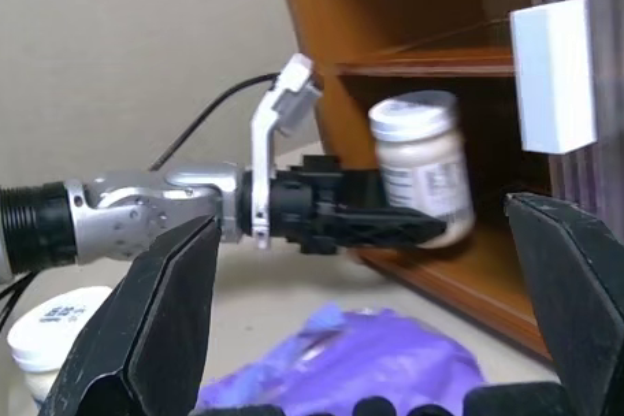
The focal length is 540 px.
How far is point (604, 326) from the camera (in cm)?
7.2
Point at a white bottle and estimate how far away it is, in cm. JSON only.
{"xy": [419, 140], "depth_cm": 34.8}
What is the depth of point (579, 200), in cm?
25.2
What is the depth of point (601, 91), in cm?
22.4
